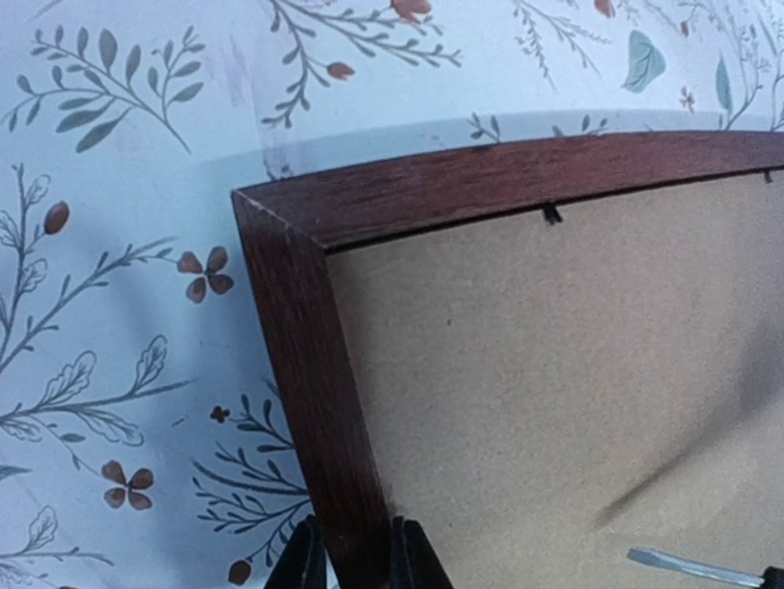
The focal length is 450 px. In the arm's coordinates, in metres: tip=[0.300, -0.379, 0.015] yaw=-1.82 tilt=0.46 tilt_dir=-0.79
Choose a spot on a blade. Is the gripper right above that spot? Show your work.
Blade: at (647, 556)
Going straight down, the gripper lands at: (358, 539)
Offset right in the picture ≈ 0.108 m
Offset up in the picture ≈ -0.039 m
Picture right, in the arm's axes = (cos(yaw), sin(yaw)) = (cos(-1.82), sin(-1.82)) = (-0.247, -0.969)
Picture up, in the arm's axes = (-sin(yaw), cos(yaw)) = (0.969, -0.247)
Move = offset right × picture right + offset up × picture up = 0.108 × (-0.247, -0.969) + (-0.039) × (0.969, -0.247) = (-0.064, -0.095) m
New position = tip + move = (0.300, -0.379) + (-0.064, -0.095) = (0.236, -0.474) m
Distance to move = √((-0.064)² + (-0.095)²) = 0.115 m
Lined up (within 0.02 m)? 0.115 ≥ 0.02, so no
